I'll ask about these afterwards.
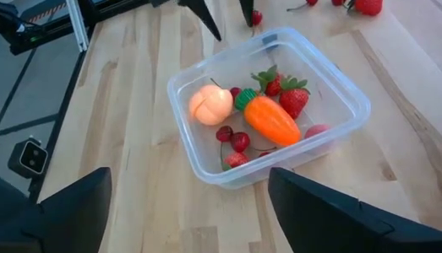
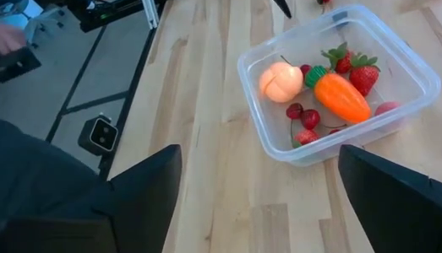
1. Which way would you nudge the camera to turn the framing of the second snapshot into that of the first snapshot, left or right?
right
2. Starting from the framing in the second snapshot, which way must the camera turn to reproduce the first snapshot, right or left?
right
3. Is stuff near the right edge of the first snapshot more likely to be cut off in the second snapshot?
yes
